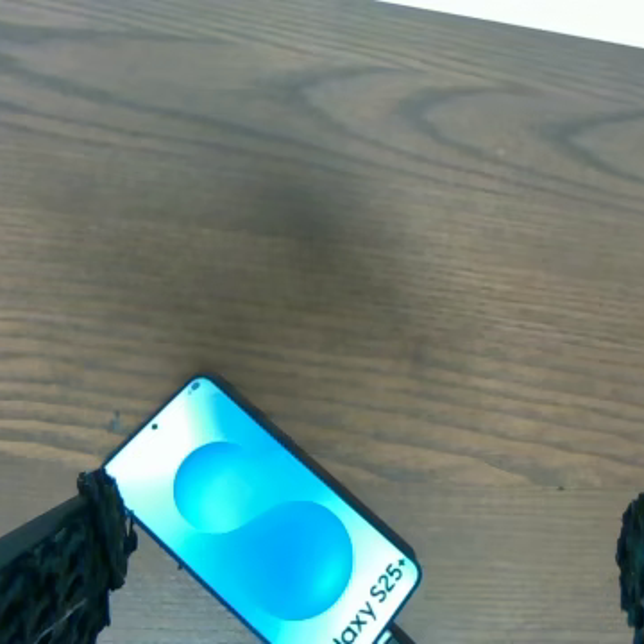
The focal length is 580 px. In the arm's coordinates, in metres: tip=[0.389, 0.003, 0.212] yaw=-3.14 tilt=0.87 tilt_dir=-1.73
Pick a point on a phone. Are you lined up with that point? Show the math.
Phone: pixel (285, 546)
Spot straight below the gripper: (290, 551)
Error right in the picture ≈ -0.003 m
Error up in the picture ≈ 0.002 m
Picture right, in the arm's axes = (cos(yaw), sin(yaw)) = (cos(-3.14), sin(-3.14)) = (-1.000, -0.002)
Picture up, in the arm's axes = (-sin(yaw), cos(yaw)) = (0.002, -1.000)
Move = error right · picture right + error up · picture up = -0.003 · (-1.000, -0.002) + 0.002 · (0.002, -1.000) = (0.003, -0.002) m
Target = tip + move = (0.389, 0.003) + (0.003, -0.002) = (0.392, 0.001) m
Distance to move = √(0.003² + (-0.002)²) = 0.004 m
Lined up (within 0.02 m)? 0.004 < 0.02, so yes
